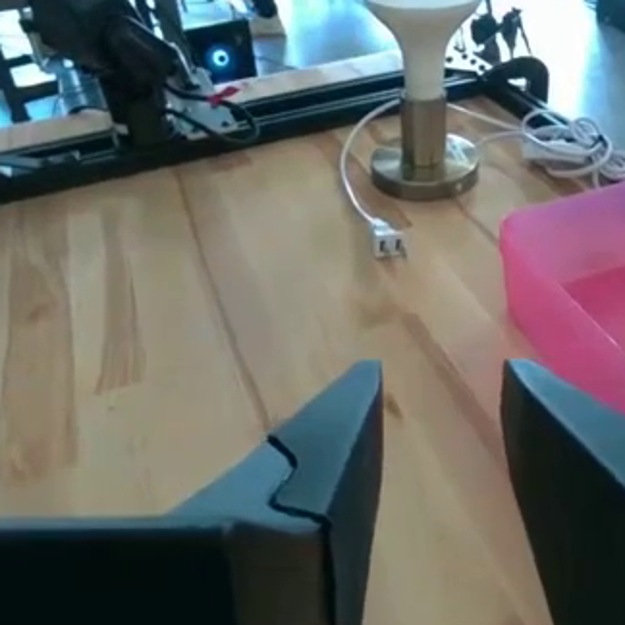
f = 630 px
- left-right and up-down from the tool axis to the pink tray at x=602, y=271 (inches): right: 5.4, down: 3.7
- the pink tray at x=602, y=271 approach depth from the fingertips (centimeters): 32.8
